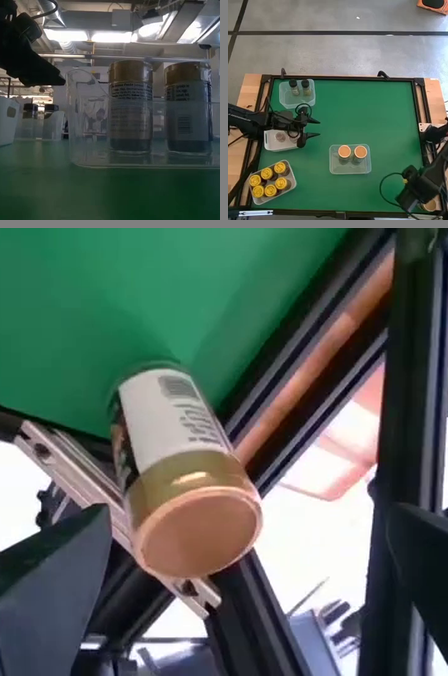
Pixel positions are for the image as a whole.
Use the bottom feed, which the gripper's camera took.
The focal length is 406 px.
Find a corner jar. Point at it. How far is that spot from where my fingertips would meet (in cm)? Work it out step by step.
Where the fingertips would meet: at (258, 517), depth ≈ 10.9 cm
Corner jar: at (175, 486), depth ≈ 17.5 cm
Forward = object depth - fingertip depth = 17.5 - 10.9 = 6.6 cm
Right of the fingertips ≈ -2.9 cm
Down from the fingertips ≈ -0.2 cm
Straight-line distance = √(forward² + right² + down²) = √(6.6² + (-2.9)² + (-0.2)²) = 7.2 cm
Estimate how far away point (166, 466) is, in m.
0.183
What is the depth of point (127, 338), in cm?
23.0
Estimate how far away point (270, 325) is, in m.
0.252
